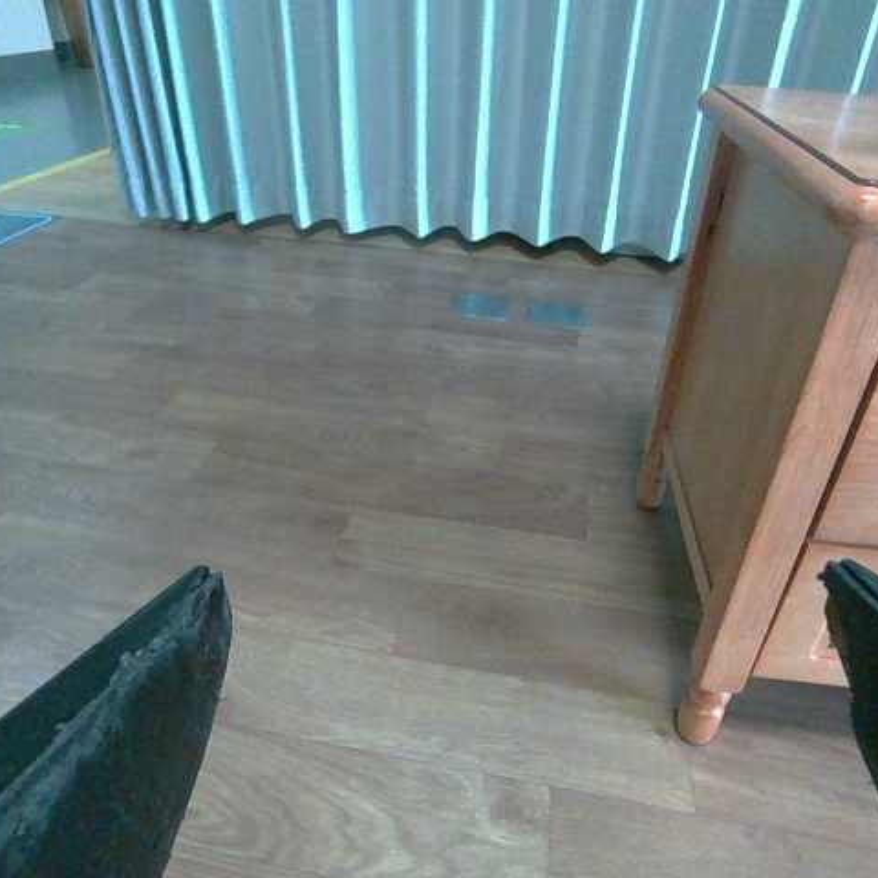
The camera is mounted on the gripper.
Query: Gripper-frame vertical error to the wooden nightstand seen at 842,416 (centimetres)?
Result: down: 14.5
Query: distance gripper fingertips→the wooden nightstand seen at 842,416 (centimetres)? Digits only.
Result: 43.4
